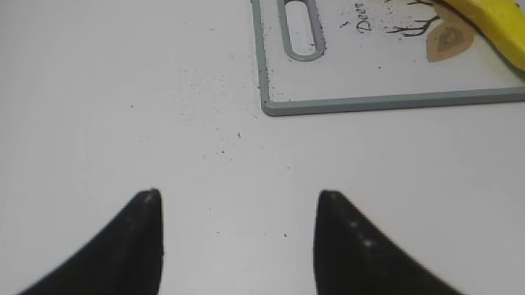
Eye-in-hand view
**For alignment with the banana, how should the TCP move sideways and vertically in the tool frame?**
Right 23 cm / up 0 cm.

